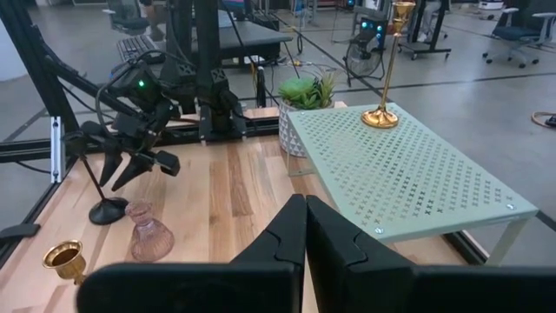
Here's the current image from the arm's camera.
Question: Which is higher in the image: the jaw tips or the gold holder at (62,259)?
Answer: the jaw tips

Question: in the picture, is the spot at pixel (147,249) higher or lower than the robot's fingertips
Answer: lower

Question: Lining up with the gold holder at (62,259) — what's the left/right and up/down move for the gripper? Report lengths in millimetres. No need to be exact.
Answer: 226 mm to the left, 138 mm down

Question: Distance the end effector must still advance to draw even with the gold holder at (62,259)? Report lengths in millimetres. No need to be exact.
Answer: about 130 mm

